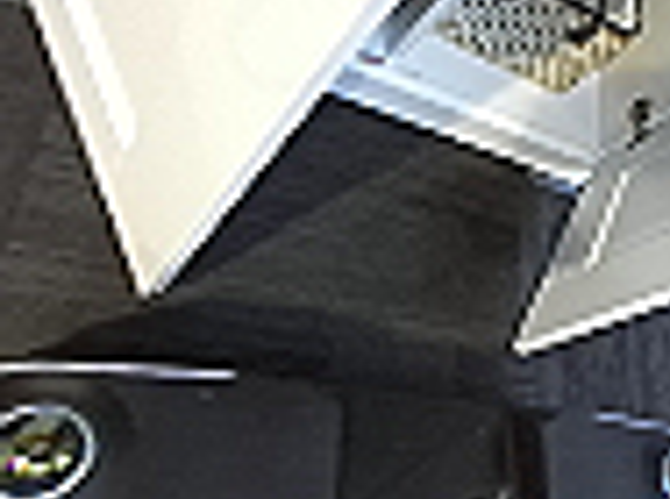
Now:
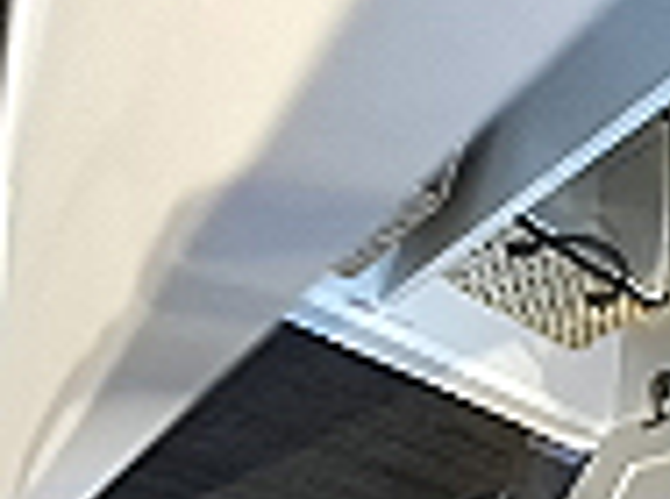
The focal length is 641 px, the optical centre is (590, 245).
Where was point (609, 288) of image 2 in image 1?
[589, 23]
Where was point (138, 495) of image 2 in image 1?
[237, 226]
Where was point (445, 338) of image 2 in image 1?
[451, 87]
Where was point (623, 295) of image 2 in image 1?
[601, 29]
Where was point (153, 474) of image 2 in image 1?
[250, 211]
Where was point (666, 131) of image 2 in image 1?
out of view
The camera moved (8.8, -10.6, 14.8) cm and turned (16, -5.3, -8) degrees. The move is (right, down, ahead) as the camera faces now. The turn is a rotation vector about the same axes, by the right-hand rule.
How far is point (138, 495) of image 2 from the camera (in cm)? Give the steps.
Match in image 1: (237, 226)
Lens distortion: small
Without the rotation = (237, 226) rotated by (-16, 5.3, 8) degrees = (298, 360)
Parallax in x = 298 - 138 = 160 px
Pixels from centre = 298 - 590 = -292 px
Depth = (focal length · move right - pixels from centre · move ahead) / parallax = (641 · 8.8 - (-292) · 14.8) / 160 = (5640.8 - (-4321.6)) / 160 = 9962.4 / 160 = 62.3 cm
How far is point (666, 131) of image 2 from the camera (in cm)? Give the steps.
Match in image 1: out of view, so can't triangulate
Estimated depth ≈ 107.9 cm
